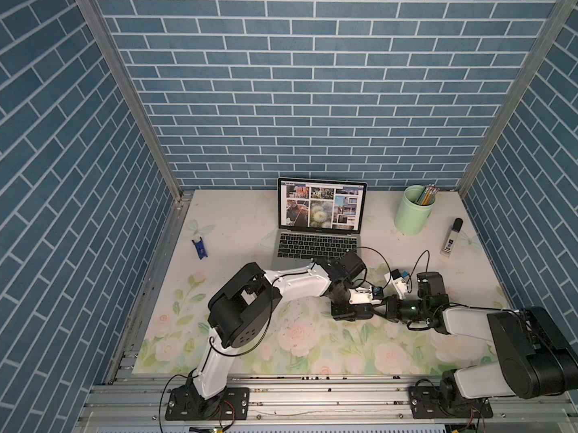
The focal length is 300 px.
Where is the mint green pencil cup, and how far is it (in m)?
(411, 218), 1.059 m
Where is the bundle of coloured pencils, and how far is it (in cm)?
(427, 196), 100.6 cm
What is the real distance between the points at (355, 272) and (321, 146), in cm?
52.2
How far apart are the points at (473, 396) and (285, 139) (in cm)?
90.0
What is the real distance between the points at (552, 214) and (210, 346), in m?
0.914
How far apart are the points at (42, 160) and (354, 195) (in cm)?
81.5
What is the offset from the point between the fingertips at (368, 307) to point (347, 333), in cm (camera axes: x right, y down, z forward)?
-6.4, 7.1, -1.8
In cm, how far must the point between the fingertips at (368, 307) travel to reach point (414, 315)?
14.1
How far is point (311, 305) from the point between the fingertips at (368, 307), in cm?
17.0
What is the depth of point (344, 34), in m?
0.808
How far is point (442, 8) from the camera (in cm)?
76.8
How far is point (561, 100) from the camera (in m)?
0.783
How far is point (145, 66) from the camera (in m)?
0.875
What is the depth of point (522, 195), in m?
0.917
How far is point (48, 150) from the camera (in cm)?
63.7
